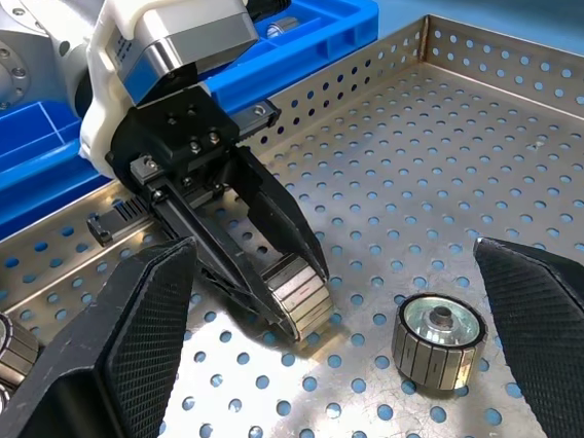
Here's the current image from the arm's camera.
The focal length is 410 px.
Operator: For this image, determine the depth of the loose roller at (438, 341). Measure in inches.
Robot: approx. 6.0 inches
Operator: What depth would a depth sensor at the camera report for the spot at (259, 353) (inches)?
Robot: approx. 7.3 inches
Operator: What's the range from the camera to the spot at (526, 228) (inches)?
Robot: approx. 8.5 inches
